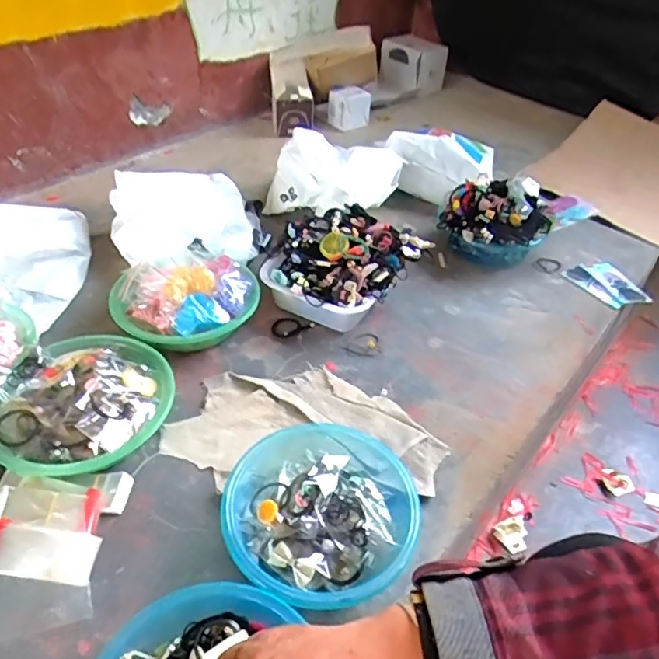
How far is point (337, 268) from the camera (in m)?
0.942
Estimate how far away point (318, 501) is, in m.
0.636
